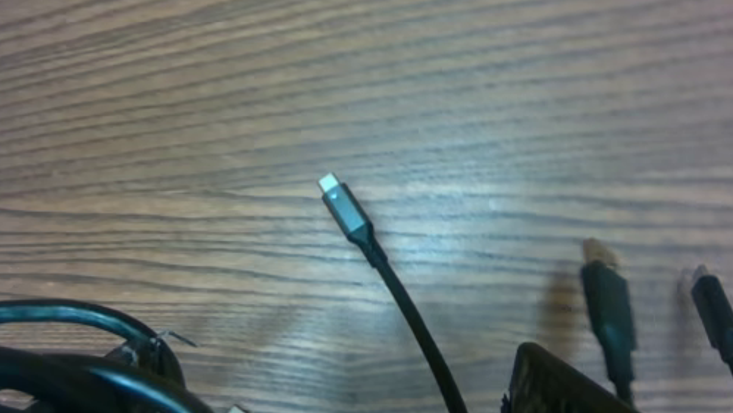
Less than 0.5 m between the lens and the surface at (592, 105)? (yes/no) Yes.
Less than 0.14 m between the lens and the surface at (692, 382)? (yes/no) No.
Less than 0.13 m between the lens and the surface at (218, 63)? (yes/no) No.
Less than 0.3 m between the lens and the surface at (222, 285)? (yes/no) Yes.
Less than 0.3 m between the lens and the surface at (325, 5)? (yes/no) Yes.
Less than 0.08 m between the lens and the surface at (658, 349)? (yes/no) No.
